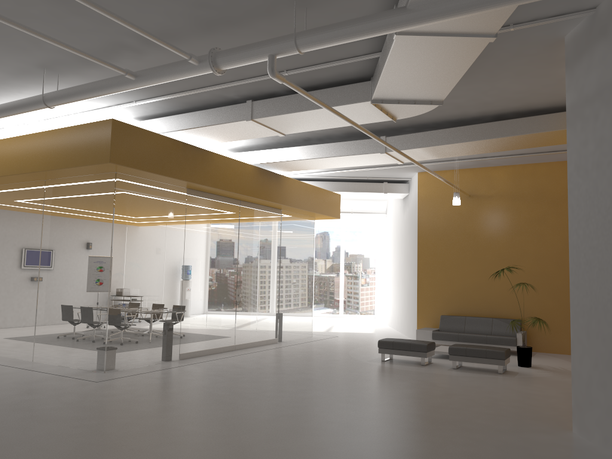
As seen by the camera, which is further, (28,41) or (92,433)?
(28,41)

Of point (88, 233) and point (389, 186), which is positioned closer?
point (88, 233)

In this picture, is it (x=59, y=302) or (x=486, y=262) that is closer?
(x=59, y=302)

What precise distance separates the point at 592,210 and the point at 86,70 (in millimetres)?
6805

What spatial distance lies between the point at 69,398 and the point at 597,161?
6787 mm

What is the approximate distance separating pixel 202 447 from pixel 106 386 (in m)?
3.18

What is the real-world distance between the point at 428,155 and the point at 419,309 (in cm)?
508

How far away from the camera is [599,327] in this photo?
535cm

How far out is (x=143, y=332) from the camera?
364 inches

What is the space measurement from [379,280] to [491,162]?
9029 mm

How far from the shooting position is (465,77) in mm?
7532

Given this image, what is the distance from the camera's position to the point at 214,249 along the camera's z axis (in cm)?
1098

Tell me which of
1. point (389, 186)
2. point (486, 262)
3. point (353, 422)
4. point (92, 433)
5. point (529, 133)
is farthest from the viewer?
point (389, 186)

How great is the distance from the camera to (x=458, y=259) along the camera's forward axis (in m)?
13.5

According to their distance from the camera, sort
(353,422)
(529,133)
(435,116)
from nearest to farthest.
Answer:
1. (353,422)
2. (529,133)
3. (435,116)

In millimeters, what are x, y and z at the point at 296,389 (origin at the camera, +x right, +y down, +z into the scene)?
(-142, 2308, 7622)

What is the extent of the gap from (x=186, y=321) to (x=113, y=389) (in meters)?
2.91

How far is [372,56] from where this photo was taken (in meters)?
6.81

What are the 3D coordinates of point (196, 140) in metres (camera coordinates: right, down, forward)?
(-2.04, -1.66, 9.86)

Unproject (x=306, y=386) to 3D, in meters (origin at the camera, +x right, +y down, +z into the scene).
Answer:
(0.00, 2.34, 7.89)

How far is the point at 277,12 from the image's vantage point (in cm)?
582

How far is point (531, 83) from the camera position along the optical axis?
7.69 m

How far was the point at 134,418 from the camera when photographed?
5908 mm
